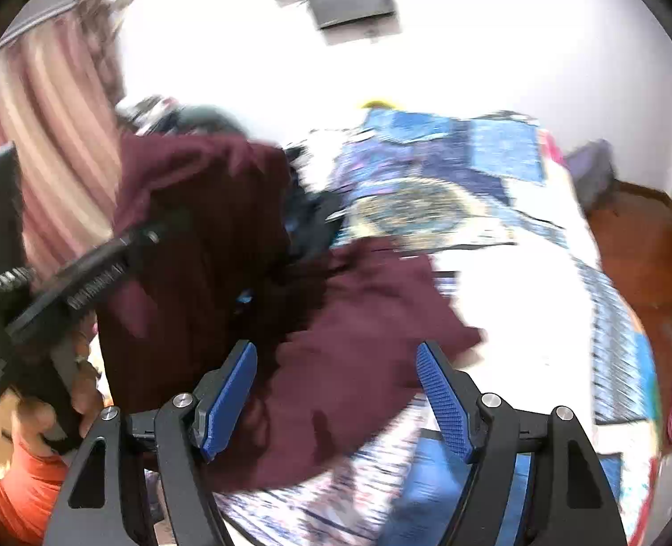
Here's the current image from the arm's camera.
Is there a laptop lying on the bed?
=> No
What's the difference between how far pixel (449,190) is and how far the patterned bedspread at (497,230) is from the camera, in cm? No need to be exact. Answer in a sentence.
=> The distance from the camera to pixel (449,190) exceeds that to the patterned bedspread at (497,230) by 10 centimetres.
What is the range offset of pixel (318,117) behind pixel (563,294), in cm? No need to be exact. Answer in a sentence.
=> Along the viewing axis, pixel (318,117) lies beyond pixel (563,294) by 118 centimetres.
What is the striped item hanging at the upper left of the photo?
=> A curtain
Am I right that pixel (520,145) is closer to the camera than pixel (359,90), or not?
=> Yes
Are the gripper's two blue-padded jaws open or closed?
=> Open
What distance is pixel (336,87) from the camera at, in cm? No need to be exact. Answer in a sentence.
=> In this image, the depth of pixel (336,87) is roughly 122 centimetres.
